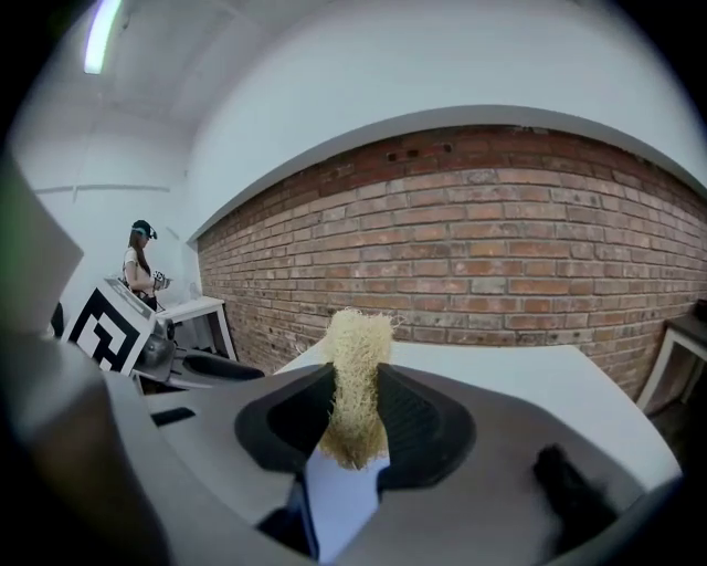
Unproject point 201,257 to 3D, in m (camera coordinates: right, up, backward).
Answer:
(-1.838, 0.317, -1.573)

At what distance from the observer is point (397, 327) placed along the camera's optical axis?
612 millimetres

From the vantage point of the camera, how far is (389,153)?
52.4 cm

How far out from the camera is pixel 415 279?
0.56 meters

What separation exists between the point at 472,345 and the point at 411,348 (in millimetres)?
248

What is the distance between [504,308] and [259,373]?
0.66 m

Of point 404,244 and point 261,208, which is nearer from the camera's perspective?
point 404,244

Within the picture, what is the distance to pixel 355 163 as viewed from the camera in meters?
0.59

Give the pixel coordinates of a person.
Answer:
[143, 260]

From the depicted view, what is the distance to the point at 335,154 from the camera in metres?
0.56

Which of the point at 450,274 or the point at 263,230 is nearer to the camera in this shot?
the point at 450,274

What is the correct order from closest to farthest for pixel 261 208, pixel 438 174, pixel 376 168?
pixel 438 174
pixel 376 168
pixel 261 208

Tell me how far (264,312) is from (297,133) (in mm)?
1006

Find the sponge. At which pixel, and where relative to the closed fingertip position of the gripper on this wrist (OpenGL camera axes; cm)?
(355, 377), offset (0.7, -0.9, 0.5)

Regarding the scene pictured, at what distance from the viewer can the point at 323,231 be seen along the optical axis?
705 mm

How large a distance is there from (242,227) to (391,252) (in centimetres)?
106.4

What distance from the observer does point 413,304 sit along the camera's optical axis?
0.57 m

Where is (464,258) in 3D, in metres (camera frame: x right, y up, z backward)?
(0.350, 0.081, -0.475)

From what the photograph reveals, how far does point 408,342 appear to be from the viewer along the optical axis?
59.8 cm
